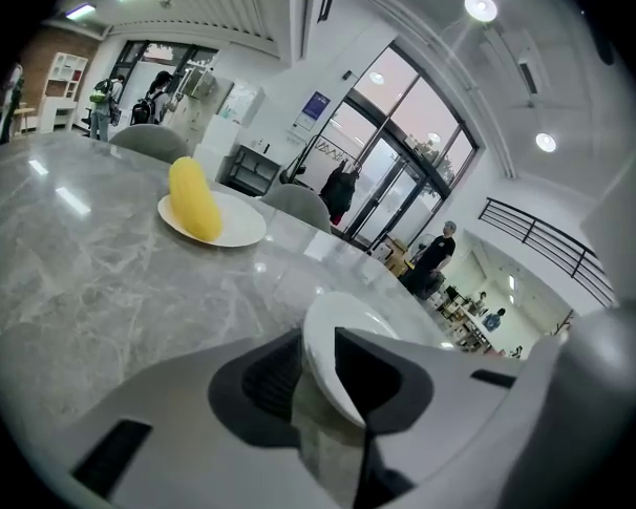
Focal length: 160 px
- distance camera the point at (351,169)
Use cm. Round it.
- 254 centimetres.
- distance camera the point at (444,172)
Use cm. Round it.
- 318 centimetres.
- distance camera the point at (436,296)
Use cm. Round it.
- 393 centimetres.
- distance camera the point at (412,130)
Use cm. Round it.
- 263 centimetres.
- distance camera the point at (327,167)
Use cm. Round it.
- 273 centimetres.
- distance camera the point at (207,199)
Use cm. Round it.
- 16 centimetres.
